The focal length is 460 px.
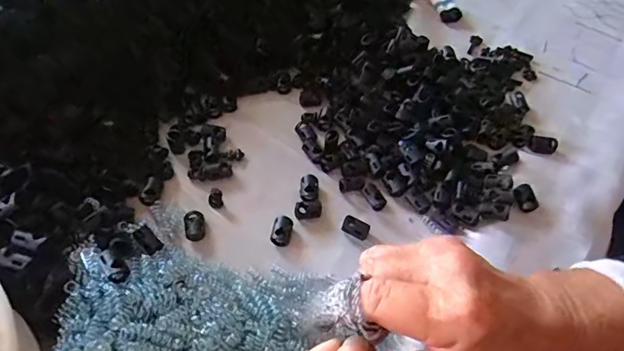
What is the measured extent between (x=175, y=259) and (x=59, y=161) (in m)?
0.110

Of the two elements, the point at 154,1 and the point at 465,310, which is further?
the point at 154,1

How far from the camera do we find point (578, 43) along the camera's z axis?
451 millimetres

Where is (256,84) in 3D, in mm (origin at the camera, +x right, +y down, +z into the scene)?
(-51, -83, 417)

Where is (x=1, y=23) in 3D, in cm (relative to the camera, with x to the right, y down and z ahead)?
(-22.1, -10.8, 32.4)

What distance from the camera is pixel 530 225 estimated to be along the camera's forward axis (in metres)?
0.335

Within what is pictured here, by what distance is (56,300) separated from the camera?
0.890 feet

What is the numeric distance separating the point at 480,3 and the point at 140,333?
1.493ft

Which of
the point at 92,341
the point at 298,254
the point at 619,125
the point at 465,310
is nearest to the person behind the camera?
the point at 465,310

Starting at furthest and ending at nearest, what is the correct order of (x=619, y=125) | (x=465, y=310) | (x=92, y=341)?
(x=619, y=125)
(x=92, y=341)
(x=465, y=310)

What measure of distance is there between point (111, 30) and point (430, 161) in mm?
282

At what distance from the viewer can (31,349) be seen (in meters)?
0.257

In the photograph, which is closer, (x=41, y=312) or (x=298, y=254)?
(x=41, y=312)

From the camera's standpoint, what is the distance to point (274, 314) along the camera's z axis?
28.6cm

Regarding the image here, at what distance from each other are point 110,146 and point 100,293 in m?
0.126

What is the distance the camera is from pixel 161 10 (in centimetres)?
40.0

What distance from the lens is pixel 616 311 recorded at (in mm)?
234

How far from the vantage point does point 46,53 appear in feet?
1.119

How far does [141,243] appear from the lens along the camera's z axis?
29.9 cm

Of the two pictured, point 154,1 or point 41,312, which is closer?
point 41,312

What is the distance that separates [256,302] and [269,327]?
1.9 cm

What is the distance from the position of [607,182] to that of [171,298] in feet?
1.061

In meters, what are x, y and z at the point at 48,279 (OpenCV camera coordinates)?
(-0.160, 0.063, 0.277)
